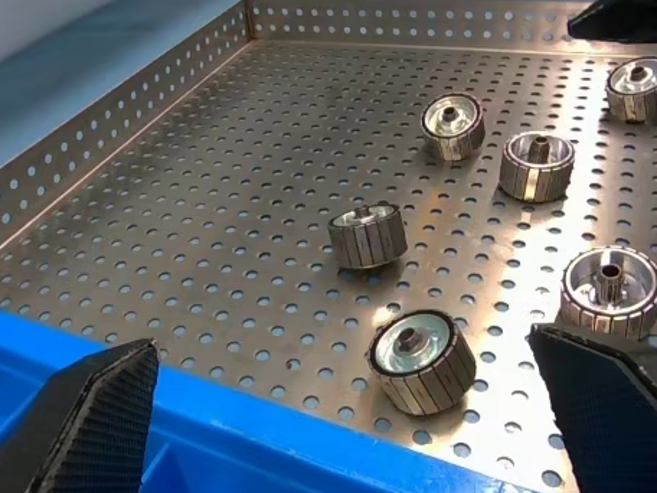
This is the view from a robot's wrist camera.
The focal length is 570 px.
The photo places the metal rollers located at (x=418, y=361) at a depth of 209 millimeters.
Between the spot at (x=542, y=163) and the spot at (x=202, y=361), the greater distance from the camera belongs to the spot at (x=542, y=163).
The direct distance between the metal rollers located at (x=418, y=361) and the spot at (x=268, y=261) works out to 113 millimeters.
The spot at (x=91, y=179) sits 385 millimeters from the camera.
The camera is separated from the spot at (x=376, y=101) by 437 millimeters.
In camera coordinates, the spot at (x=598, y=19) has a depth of 276 millimeters.
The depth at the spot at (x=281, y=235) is 314 millimeters.
